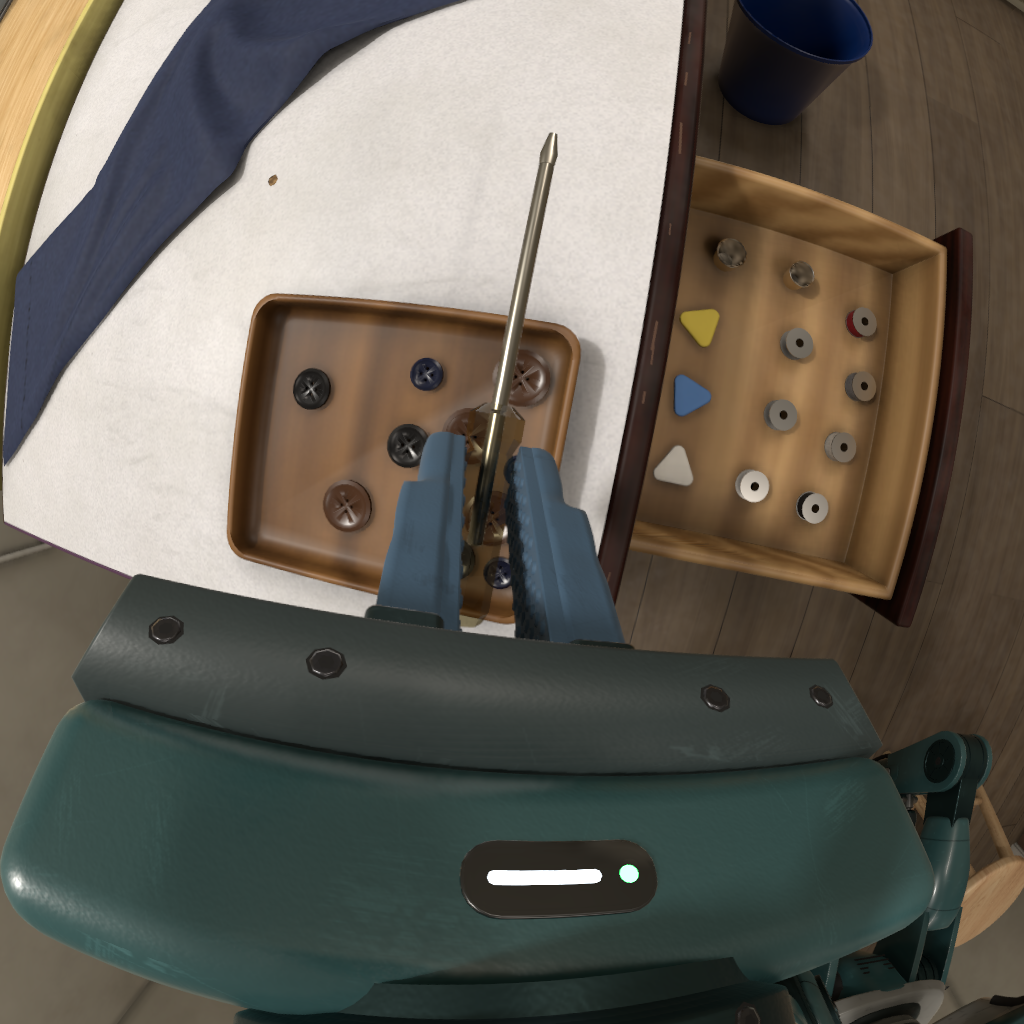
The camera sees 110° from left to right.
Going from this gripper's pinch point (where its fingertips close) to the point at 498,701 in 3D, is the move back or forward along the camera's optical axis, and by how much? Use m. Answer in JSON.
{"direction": "back", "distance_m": 0.093}

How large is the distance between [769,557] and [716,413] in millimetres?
99

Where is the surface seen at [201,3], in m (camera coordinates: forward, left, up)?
(0.206, 0.222, 0.364)

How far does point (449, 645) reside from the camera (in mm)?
64

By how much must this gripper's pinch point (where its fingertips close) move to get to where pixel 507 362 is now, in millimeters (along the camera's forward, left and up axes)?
(-11, -6, 29)

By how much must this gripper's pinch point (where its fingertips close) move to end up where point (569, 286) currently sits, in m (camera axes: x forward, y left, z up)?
(0.069, -0.033, 0.088)

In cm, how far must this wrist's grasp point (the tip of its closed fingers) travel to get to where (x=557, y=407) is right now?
8.4

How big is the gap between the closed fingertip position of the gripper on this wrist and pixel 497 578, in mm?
98

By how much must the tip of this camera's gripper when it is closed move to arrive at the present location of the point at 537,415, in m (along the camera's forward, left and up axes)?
(0.076, -0.019, 0.030)

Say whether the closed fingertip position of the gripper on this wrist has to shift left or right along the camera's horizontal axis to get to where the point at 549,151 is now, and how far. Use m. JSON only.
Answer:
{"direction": "right", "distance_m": 0.019}

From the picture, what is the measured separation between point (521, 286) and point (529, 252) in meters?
0.011

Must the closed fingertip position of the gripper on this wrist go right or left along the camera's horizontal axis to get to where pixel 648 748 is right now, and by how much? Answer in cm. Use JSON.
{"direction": "right", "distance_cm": 2.4}

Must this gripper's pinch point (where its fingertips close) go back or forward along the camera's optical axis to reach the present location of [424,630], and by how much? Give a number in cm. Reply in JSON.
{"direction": "back", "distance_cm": 8.7}

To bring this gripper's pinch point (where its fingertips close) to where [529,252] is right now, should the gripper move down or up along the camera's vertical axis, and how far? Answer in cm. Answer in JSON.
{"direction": "up", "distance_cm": 6.0}

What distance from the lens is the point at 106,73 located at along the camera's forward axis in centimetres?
22.0

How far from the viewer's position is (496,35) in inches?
7.86

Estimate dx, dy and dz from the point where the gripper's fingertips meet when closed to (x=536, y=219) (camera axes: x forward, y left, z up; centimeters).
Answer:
(-1.7, -1.4, 7.1)

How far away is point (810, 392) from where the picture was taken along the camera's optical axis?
316mm

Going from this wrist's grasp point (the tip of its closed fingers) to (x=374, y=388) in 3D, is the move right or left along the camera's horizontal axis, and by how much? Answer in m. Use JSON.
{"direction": "left", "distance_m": 0.056}

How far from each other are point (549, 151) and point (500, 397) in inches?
3.06
